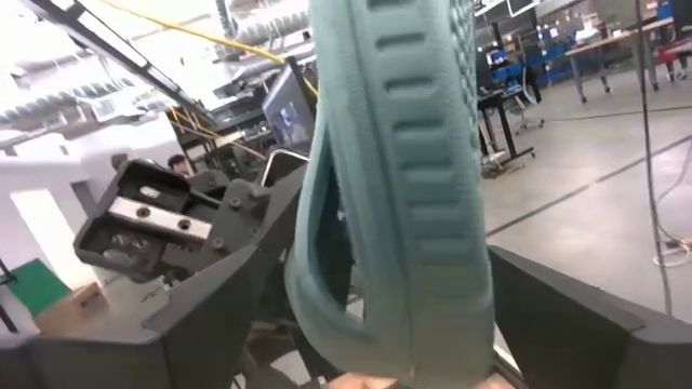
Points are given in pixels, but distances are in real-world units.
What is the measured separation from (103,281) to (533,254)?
6.042 metres

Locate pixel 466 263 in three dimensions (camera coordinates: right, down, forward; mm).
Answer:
(25, 13, 70)

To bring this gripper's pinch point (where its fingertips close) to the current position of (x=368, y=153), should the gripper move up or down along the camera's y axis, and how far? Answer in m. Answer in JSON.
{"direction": "up", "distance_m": 0.027}

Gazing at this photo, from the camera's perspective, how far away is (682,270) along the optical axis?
6.022 ft

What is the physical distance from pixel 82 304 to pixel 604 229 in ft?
20.273

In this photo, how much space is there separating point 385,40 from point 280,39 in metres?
5.185

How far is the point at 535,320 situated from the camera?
0.084 meters

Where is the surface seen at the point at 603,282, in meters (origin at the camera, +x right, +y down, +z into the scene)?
(1.481, 0.481, 1.974)

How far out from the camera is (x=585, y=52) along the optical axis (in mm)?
5166

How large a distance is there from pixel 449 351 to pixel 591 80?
22.489 ft

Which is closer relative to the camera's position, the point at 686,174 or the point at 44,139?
the point at 686,174

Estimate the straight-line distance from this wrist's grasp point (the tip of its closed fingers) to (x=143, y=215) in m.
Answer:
0.128

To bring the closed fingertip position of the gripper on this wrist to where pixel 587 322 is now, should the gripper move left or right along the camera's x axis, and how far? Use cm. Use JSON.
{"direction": "right", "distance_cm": 3.8}

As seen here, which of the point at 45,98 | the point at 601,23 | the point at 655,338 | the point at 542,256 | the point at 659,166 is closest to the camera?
the point at 655,338

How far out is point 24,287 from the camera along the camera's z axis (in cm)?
463.6

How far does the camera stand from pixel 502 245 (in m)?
2.763

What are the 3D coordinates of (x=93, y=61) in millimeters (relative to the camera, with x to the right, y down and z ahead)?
(-2995, -1648, 4207)

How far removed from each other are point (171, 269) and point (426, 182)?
154mm

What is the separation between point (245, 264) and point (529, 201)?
3.655 meters

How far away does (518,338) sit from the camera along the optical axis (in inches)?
3.56

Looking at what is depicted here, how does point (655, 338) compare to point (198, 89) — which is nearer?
point (655, 338)

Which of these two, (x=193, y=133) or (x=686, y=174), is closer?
(x=686, y=174)

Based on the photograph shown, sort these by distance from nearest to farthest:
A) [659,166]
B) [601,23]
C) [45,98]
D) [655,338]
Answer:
[655,338]
[659,166]
[45,98]
[601,23]

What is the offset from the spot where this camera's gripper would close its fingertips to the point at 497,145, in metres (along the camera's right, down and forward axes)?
(2.126, -0.735, 4.707)

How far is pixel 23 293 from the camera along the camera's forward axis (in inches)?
181.22

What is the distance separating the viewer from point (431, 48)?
0.197 ft

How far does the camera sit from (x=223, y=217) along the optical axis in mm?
173
